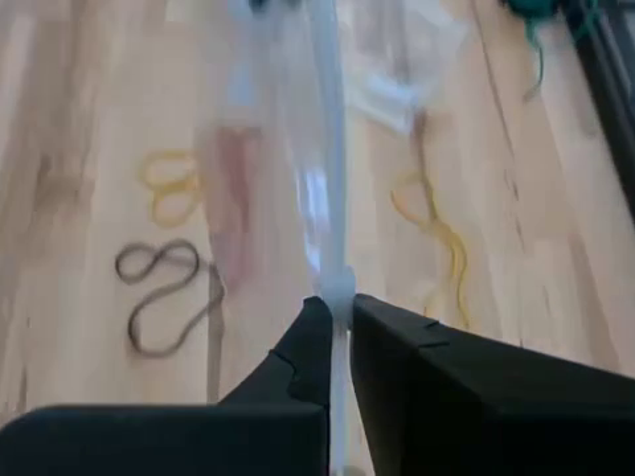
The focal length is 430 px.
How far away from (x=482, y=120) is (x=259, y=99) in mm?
203

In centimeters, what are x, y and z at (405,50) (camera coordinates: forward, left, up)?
(41.3, -8.3, 17.8)

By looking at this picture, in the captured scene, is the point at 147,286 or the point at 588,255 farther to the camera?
the point at 588,255

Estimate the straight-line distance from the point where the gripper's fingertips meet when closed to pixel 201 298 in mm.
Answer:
215

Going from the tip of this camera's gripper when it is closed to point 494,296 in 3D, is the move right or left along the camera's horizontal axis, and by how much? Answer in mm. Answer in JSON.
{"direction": "right", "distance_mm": 132}

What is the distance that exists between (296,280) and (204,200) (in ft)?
0.316

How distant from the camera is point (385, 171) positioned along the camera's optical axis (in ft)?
1.196

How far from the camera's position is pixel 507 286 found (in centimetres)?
34.4

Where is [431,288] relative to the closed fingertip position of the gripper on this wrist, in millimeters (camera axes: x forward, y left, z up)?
(224, -83, -20)

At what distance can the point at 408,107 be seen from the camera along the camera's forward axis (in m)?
0.390

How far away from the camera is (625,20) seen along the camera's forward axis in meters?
1.617

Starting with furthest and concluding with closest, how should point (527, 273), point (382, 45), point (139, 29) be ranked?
point (382, 45) > point (139, 29) > point (527, 273)

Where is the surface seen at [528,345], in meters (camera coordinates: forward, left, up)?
(0.330, -0.158, -0.081)

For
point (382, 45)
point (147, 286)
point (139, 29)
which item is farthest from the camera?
point (382, 45)

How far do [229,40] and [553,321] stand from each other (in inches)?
14.37

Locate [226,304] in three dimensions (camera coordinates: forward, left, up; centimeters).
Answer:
(30.5, 6.6, -4.8)

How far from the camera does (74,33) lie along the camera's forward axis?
14.43 inches

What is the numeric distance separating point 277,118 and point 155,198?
4.87 inches

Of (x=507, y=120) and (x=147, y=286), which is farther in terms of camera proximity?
(x=507, y=120)

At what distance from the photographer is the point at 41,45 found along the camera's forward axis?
0.357 meters

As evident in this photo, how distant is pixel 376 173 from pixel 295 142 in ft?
0.239

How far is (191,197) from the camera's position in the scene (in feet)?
1.082

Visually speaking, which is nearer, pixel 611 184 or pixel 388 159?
pixel 388 159

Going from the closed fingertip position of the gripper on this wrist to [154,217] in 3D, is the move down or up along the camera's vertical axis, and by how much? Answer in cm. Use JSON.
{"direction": "up", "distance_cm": 3.5}

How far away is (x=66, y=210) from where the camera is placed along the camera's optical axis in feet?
1.018

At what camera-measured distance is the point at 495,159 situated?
15.19 inches

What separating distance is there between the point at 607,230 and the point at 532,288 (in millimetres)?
95
